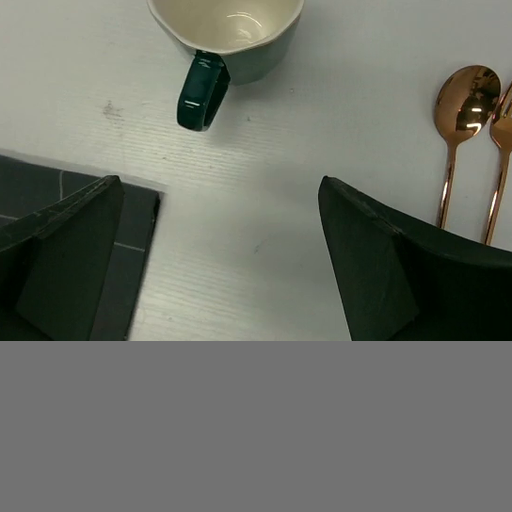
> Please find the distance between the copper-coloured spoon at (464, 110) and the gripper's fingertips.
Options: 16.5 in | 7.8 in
7.8 in
